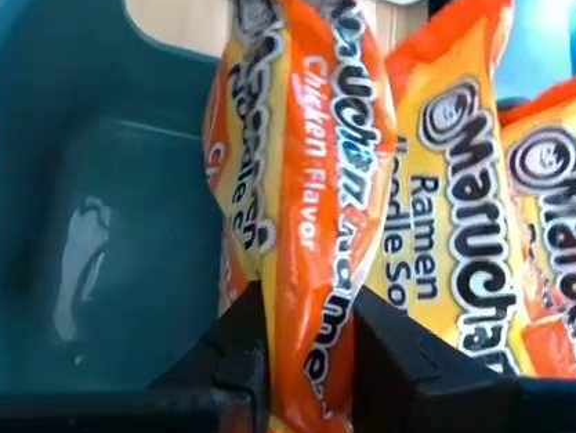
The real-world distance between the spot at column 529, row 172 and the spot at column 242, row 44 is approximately 9.6 cm.
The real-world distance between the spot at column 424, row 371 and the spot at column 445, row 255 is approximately 6.5 cm.
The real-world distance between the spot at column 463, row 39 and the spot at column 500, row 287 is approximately 7.6 cm.
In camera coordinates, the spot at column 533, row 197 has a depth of 13.9 cm.
